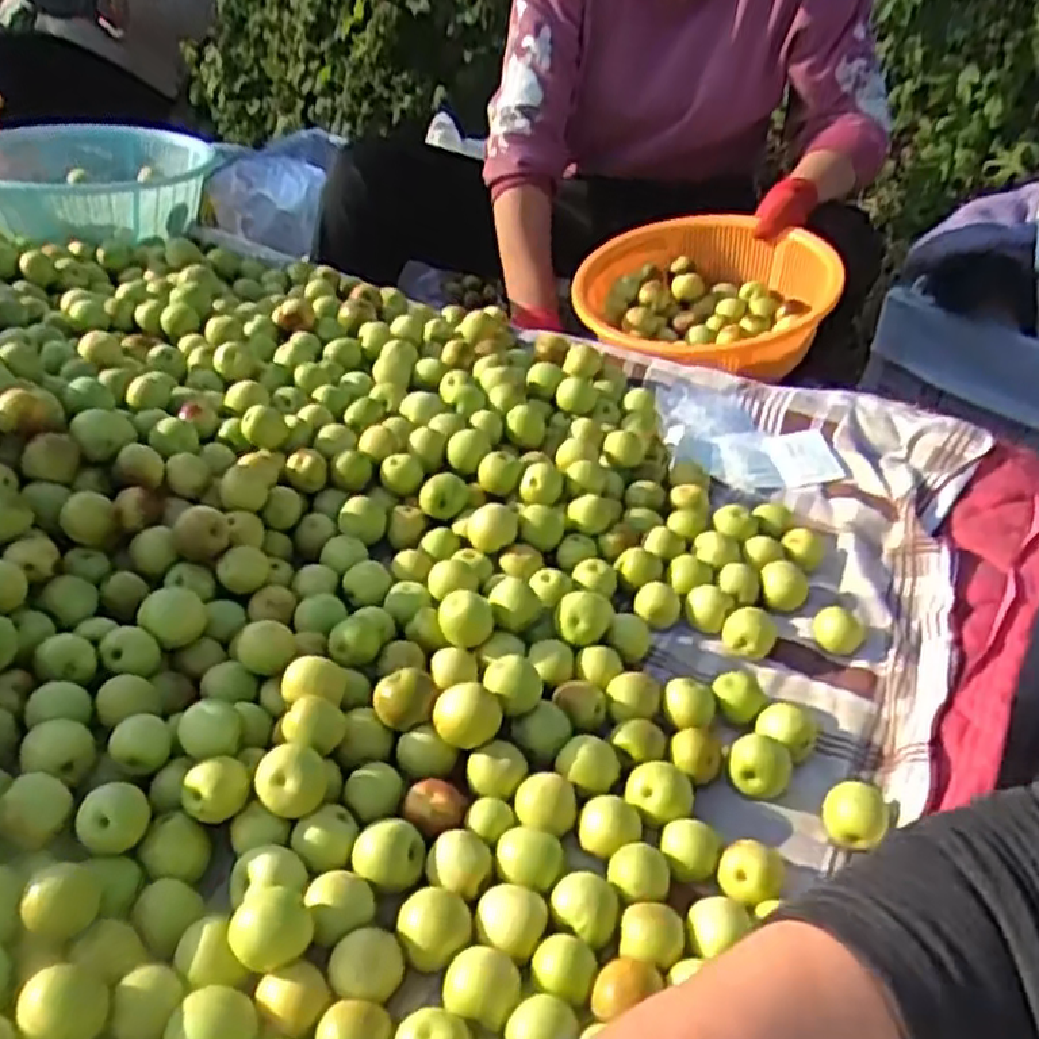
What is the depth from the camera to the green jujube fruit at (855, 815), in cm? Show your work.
Edge pixels: (854, 780), (854, 850)
Real size across the view ≈ 3.8 cm
Size in the image = 850 − 780 = 70 px
Focal length ≈ 950 px
Distance = focal length × real size / size in the image = 950 × 3.8 / 70 = 51.6 cm
